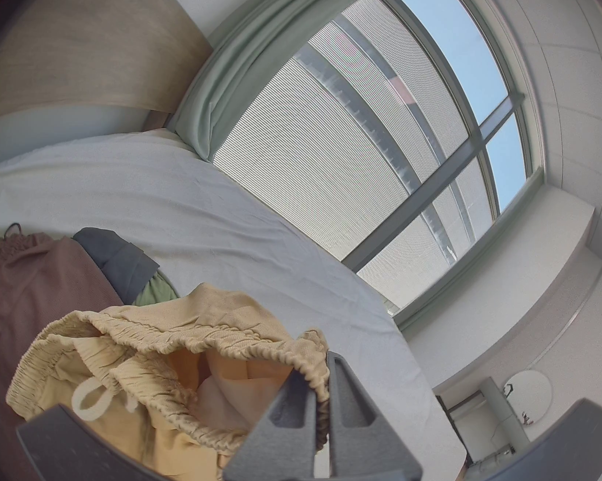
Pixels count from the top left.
<question>What is the depth value of pixel (321, 102)? Use a full sentence.</question>
<answer>As far as I can tell, pixel (321, 102) is 96.7 centimetres from the camera.</answer>
<question>how far away is pixel (321, 102) from pixel (201, 220)
Use a full sentence.</question>
<answer>Taking depth into account, pixel (201, 220) and pixel (321, 102) are 94.5 centimetres apart.</answer>
<question>quick check: pixel (430, 156) or pixel (225, 180) closer to cam? Use a full sentence.</question>
<answer>Measured from the camera, the closer of pixel (430, 156) and pixel (225, 180) is pixel (225, 180).</answer>
<question>Estimate the distance between the camera and pixel (201, 220). Use a full sentence.</question>
<answer>The distance from the camera to pixel (201, 220) comes out to 53.5 centimetres.</answer>
